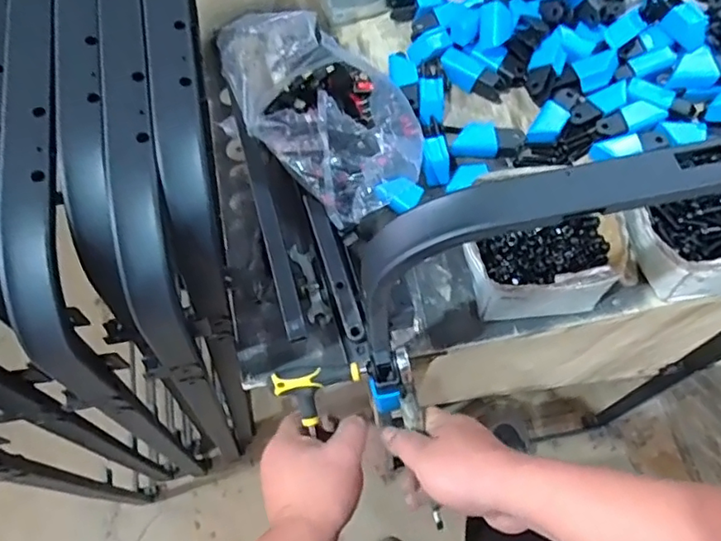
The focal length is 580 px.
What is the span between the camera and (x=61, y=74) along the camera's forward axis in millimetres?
400

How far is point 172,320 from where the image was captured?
402 mm

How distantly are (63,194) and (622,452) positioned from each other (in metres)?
1.250

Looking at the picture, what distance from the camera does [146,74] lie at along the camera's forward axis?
0.397m

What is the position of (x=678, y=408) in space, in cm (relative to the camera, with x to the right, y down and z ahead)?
(71.4, 30.9, 129.4)

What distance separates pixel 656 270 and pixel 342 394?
14.86 inches

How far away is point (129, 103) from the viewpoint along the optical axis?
388 mm

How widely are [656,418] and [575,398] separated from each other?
0.184 meters

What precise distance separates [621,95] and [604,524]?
53.5 centimetres

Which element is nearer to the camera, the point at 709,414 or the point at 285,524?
the point at 285,524

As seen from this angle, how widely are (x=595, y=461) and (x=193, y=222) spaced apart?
116.8 centimetres

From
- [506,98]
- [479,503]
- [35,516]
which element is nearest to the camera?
[479,503]

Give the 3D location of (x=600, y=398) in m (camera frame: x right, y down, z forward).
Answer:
(0.526, 0.280, 1.262)

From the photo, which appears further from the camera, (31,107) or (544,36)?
(544,36)

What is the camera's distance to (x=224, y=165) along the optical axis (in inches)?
28.27

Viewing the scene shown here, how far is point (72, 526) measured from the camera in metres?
1.223

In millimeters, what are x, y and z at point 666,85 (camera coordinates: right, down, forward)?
(379, -229, 713)

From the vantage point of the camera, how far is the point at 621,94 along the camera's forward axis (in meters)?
0.706

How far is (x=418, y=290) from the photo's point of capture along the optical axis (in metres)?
0.647

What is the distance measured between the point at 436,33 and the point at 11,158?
0.544m

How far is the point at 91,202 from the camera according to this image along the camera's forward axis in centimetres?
36.8

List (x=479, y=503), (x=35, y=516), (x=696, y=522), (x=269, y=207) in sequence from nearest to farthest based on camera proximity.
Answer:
(x=696, y=522), (x=479, y=503), (x=269, y=207), (x=35, y=516)

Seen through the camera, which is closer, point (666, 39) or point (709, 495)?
point (709, 495)
